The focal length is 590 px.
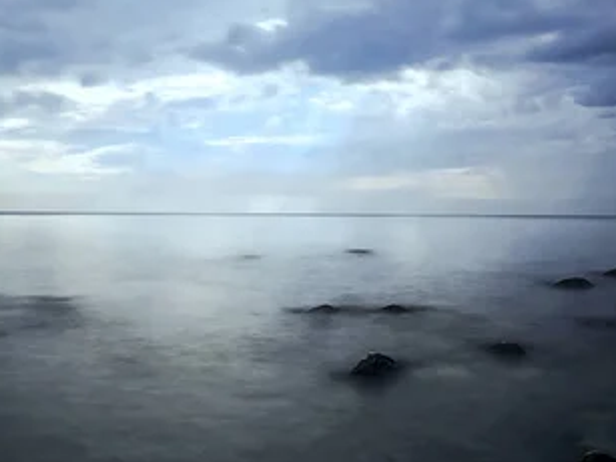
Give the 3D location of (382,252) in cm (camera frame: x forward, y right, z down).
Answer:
(6564, 795, 235)

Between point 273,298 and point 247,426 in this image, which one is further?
point 273,298

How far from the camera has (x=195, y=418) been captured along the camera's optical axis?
12.4m

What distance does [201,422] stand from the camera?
12116 millimetres

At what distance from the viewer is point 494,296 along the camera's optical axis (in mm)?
32017

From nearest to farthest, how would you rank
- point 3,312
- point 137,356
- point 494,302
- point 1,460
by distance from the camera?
point 1,460
point 137,356
point 3,312
point 494,302

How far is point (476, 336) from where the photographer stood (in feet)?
70.2

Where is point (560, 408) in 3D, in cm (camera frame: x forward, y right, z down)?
(1312, 531, 377)

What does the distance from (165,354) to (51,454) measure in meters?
8.74

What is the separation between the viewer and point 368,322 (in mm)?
23875

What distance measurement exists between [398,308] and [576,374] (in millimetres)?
10770

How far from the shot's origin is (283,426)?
11.9 m

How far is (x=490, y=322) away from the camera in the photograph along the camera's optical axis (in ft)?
79.7

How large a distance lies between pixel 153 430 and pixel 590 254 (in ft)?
206

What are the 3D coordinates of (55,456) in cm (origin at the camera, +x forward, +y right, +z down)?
(994, -436, 389)

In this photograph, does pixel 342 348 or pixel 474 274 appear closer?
pixel 342 348

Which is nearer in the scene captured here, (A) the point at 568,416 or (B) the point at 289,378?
(A) the point at 568,416

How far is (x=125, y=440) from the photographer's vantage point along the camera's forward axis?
428 inches

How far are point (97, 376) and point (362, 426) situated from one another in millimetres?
7727

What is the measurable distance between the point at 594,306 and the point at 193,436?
76.0 feet

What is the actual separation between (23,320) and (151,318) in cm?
522

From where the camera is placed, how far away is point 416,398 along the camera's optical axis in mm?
13739

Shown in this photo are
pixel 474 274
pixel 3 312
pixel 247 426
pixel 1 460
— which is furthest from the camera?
pixel 474 274
